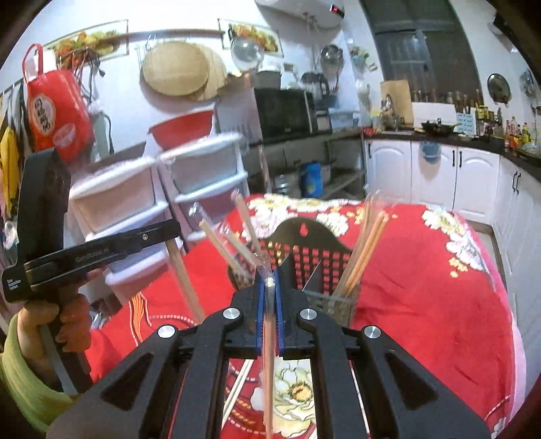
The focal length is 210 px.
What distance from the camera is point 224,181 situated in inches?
31.55

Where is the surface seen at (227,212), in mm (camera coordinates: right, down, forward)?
(-174, -38, 859)

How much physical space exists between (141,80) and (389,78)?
88.43 inches

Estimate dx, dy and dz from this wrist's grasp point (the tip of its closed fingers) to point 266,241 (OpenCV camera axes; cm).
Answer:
(-0.4, -0.6, 19.0)

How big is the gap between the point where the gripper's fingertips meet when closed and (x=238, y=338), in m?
0.062

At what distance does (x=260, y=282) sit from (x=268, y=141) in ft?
2.876

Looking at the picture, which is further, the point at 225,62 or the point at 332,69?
the point at 332,69

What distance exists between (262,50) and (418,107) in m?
1.567

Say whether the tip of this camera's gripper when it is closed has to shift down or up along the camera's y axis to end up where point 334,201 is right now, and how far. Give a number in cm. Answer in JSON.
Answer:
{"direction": "up", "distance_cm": 10.3}

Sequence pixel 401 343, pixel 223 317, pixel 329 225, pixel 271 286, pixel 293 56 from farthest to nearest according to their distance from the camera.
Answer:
1. pixel 293 56
2. pixel 329 225
3. pixel 401 343
4. pixel 271 286
5. pixel 223 317

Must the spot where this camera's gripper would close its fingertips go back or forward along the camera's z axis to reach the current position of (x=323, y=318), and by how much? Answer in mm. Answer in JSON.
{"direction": "back", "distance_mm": 54}

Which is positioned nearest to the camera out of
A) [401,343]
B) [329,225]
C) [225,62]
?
[401,343]

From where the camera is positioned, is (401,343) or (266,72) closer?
(401,343)

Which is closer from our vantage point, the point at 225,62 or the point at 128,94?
the point at 128,94

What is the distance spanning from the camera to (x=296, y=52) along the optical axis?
4.377 feet

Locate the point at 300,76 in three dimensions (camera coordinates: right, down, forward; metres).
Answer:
(0.264, -1.222, 1.424)

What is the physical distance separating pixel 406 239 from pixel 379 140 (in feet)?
4.578

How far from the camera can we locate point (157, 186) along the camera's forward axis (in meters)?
0.675

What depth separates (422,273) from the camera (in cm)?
30.3

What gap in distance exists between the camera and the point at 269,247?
321mm

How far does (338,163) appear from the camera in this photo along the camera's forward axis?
70.97 inches

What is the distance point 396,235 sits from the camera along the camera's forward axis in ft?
1.399

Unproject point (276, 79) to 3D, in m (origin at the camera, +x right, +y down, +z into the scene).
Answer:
(0.040, -0.700, 0.844)

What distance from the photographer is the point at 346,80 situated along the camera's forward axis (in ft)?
5.153

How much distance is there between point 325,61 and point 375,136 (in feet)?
2.985

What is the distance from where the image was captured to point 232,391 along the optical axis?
0.645 ft

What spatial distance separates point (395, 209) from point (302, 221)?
1.372ft
